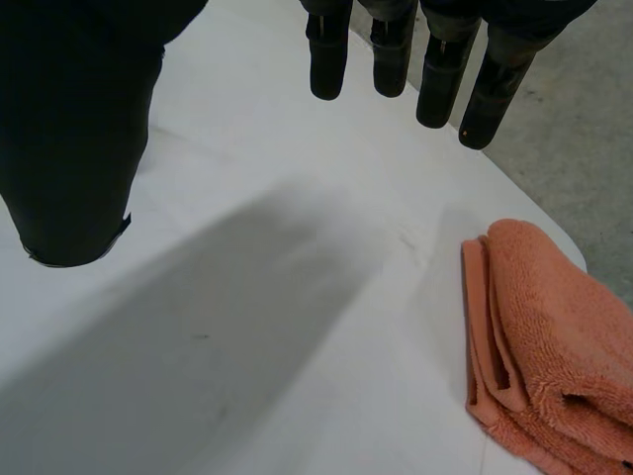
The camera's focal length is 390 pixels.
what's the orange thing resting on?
a white table
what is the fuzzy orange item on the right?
a folded towel
the folded orange towel at (540, 327) further than 100 millimeters from cam
Format: JSON
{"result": true}
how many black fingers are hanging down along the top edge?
there are four black fingers.
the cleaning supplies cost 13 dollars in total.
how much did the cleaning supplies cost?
they cost 13 dollars.
Which sits in front relative to the camera, the point at (183, 276) or the point at (528, 341)? Format: JSON
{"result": "point at (183, 276)"}
